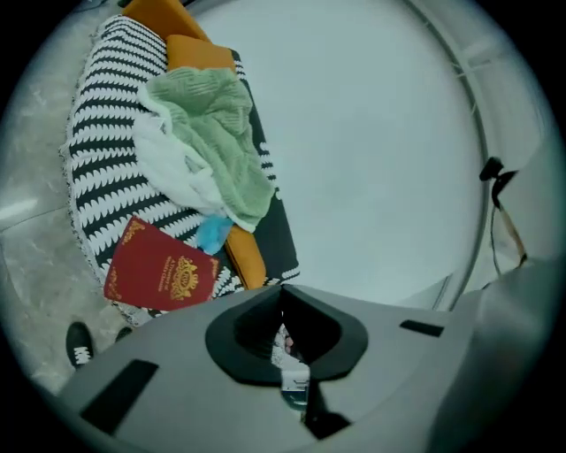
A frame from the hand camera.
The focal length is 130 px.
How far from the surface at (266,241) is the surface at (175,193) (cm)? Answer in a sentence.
Taking depth into account, the surface at (175,193) and the surface at (266,241) are 46.4 cm apart.
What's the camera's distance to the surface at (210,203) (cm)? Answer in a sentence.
In camera coordinates, the surface at (210,203) has a depth of 40.6 cm.
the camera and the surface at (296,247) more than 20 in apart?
yes
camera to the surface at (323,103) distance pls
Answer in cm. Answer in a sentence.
Along the camera's viewing axis, the surface at (323,103) is 55.2 cm out.
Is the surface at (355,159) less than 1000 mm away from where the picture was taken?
yes
